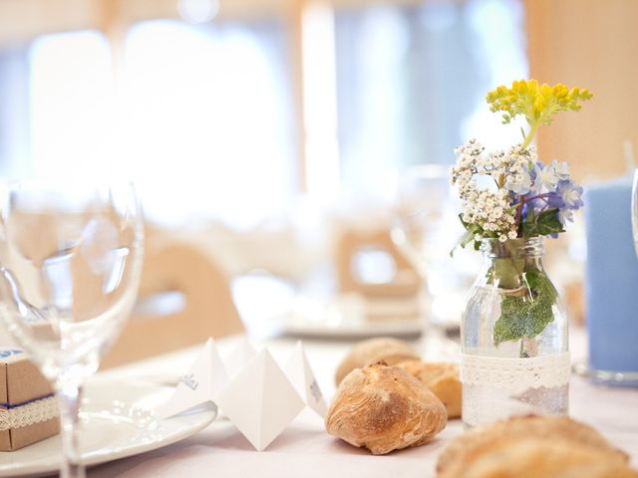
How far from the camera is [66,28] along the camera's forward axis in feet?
24.2

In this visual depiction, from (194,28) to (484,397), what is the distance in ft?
21.7

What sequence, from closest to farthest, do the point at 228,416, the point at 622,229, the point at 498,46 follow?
the point at 228,416
the point at 622,229
the point at 498,46

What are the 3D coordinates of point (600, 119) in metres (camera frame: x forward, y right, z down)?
(1.25, 0.42, -0.18)

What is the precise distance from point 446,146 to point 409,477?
19.4 feet

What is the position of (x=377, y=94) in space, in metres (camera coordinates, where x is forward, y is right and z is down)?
(6.47, 0.45, -1.11)

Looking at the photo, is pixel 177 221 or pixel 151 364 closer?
pixel 151 364

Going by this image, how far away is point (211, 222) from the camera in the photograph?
623cm

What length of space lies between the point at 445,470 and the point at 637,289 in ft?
1.63

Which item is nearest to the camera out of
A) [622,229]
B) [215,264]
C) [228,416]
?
[228,416]

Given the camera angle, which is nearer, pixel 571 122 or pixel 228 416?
pixel 228 416

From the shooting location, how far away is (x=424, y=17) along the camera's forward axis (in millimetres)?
6316

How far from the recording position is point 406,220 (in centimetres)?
118

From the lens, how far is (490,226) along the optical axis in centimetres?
63

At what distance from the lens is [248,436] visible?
2.17ft

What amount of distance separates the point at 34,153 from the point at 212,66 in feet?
6.24

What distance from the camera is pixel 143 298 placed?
1.53 m

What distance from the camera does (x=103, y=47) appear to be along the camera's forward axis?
24.0 feet

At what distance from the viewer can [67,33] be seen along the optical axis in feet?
24.2

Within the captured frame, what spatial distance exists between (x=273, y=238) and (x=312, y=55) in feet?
5.77

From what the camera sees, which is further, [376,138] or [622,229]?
[376,138]

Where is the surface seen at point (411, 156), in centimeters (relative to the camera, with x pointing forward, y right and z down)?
(645, 70, -63)

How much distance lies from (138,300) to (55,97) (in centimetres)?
632
